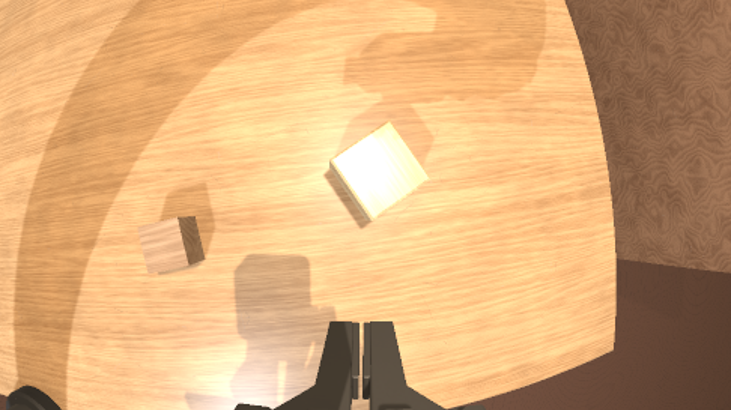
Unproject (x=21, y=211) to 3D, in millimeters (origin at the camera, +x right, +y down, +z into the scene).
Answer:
(-293, 11, 203)

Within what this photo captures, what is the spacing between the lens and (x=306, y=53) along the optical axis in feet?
0.755

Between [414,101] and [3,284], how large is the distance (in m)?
0.395

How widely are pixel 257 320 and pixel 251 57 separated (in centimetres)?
18.2

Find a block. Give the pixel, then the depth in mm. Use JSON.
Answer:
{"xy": [378, 170], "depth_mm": 192}

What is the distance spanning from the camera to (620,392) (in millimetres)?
1253

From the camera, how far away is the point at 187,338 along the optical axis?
219mm

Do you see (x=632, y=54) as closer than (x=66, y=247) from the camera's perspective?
No

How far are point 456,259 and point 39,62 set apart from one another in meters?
0.393

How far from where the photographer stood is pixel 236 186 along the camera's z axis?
8.83 inches

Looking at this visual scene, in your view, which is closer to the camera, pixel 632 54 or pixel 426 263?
pixel 426 263

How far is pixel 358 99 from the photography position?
0.233 m

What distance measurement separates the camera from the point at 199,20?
0.730 ft

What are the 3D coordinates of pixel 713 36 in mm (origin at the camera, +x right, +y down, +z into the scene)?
(491, -221, 284)

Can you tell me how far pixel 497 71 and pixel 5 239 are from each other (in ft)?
1.462

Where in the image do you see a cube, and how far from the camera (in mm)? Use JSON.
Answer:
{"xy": [170, 244], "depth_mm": 191}

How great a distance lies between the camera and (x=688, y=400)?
4.342 ft

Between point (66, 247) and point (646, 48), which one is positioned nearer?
point (66, 247)

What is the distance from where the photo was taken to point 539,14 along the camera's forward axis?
25.0cm
